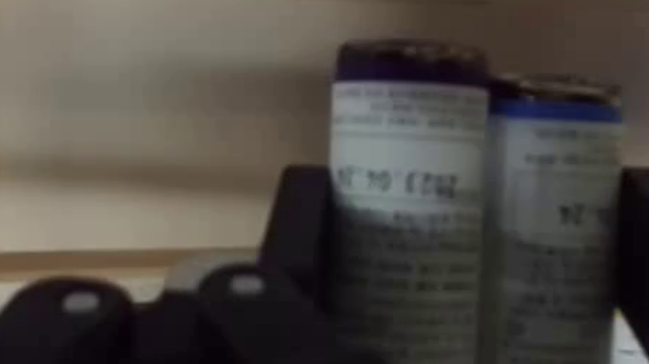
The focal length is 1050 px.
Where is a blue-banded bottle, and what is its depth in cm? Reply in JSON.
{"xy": [552, 237], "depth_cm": 16.0}
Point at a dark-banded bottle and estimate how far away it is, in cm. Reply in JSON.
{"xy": [409, 207], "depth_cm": 15.0}
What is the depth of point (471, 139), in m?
0.154
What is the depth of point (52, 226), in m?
0.281
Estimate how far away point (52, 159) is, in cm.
28.1
